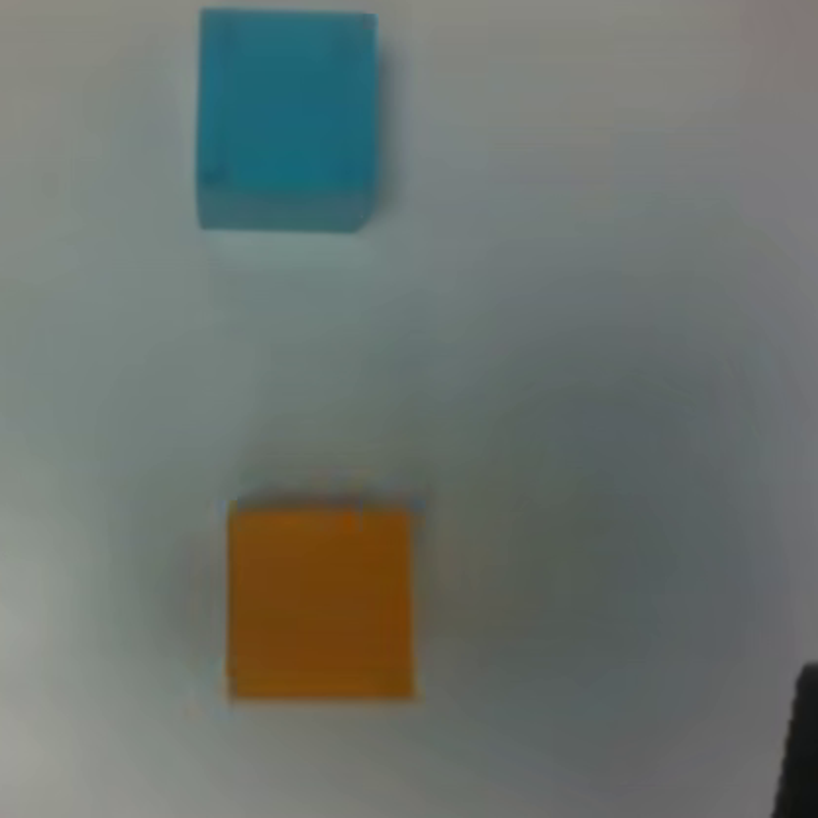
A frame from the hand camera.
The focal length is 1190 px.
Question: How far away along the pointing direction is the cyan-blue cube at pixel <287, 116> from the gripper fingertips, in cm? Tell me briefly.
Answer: 16.3 centimeters from the fingertips.

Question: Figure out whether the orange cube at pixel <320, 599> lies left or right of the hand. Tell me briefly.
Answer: Right, I think.

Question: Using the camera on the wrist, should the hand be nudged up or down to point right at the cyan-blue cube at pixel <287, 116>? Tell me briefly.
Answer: The gripper should go up.

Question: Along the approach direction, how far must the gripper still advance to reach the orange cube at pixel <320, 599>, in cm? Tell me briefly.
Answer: Approx. 11.8 centimeters.

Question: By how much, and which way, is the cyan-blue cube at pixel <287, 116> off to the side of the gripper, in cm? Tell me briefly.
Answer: 1.2 centimeters right.

